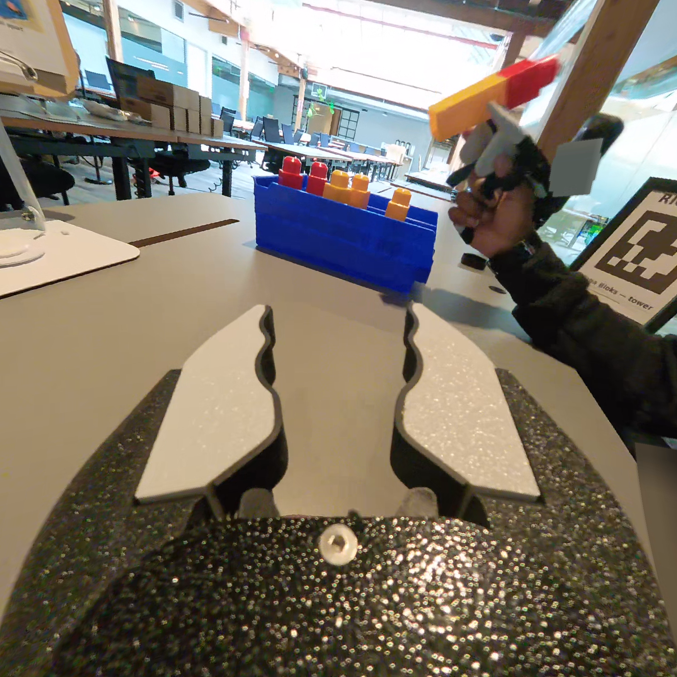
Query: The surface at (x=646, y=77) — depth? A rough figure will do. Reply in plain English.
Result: The depth of the surface at (x=646, y=77) is 4.11 m.
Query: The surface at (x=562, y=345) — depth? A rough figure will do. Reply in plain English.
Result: The depth of the surface at (x=562, y=345) is 0.40 m.
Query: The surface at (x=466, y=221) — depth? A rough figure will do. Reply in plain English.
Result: The depth of the surface at (x=466, y=221) is 0.43 m.
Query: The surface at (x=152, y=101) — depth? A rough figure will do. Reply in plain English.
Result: The depth of the surface at (x=152, y=101) is 2.19 m.
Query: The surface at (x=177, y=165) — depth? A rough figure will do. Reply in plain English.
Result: The depth of the surface at (x=177, y=165) is 2.43 m.
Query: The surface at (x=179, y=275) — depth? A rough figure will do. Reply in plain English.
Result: The depth of the surface at (x=179, y=275) is 0.37 m.
